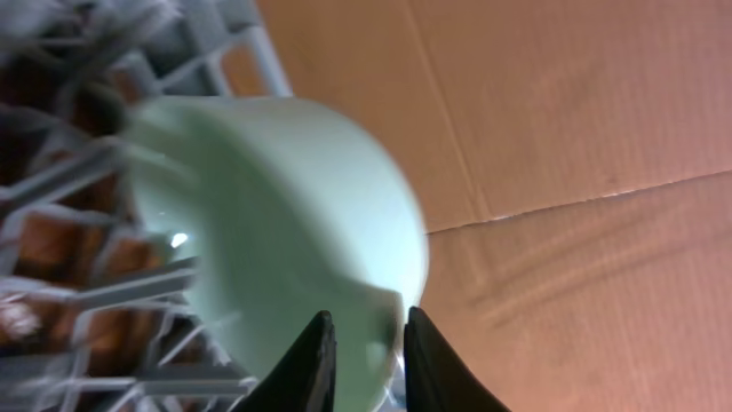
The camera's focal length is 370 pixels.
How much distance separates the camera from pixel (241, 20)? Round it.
21cm

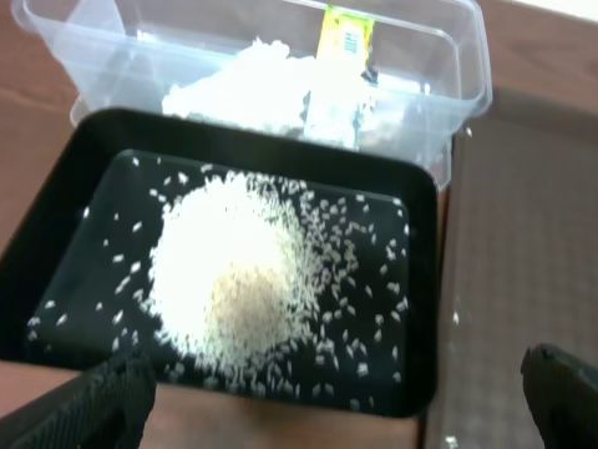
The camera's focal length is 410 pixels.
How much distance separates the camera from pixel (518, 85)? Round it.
43cm

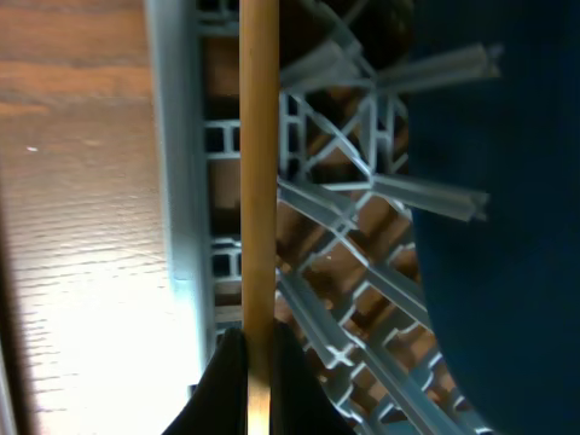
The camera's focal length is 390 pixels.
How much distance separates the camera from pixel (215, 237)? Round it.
21cm

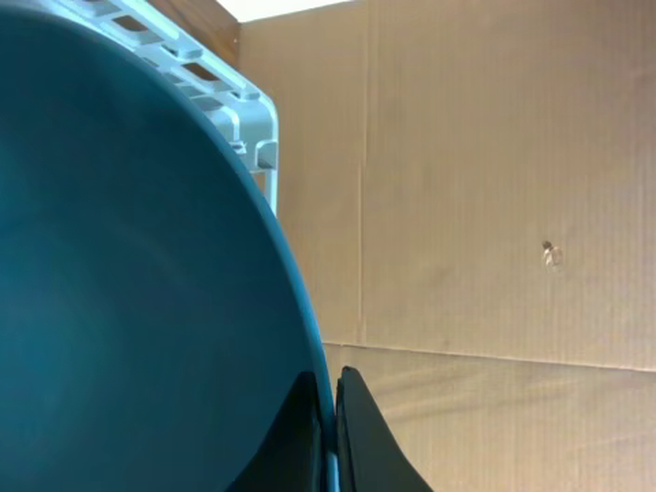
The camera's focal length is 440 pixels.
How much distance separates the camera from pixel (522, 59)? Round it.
46cm

